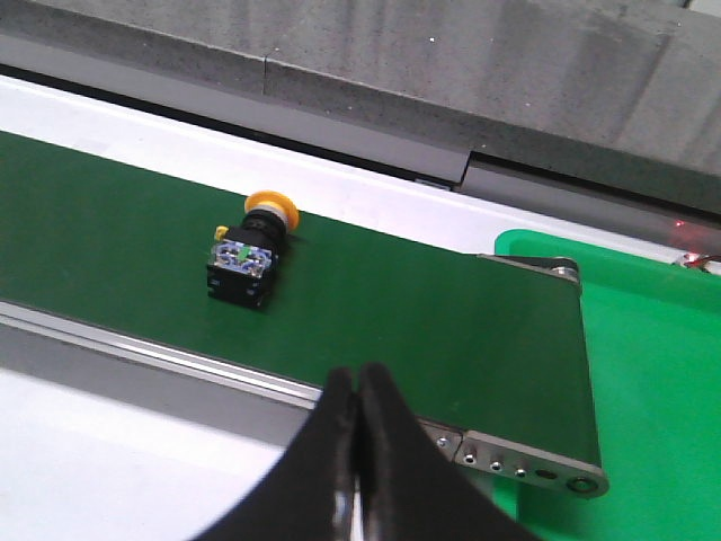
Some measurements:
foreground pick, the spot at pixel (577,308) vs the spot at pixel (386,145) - The spot at pixel (577,308)
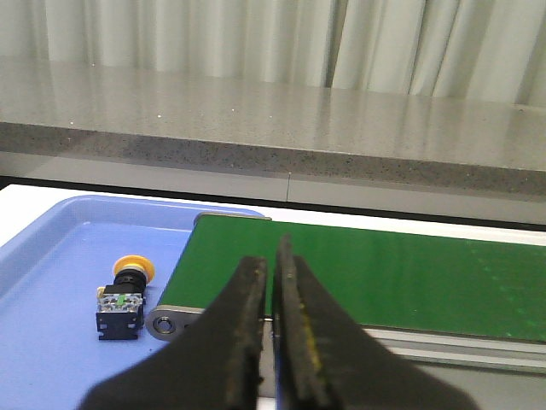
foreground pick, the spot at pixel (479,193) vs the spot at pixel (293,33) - The spot at pixel (479,193)
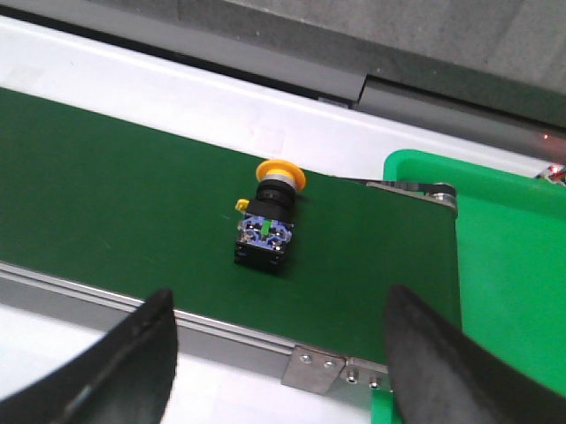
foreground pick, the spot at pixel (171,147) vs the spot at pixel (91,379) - The spot at pixel (91,379)
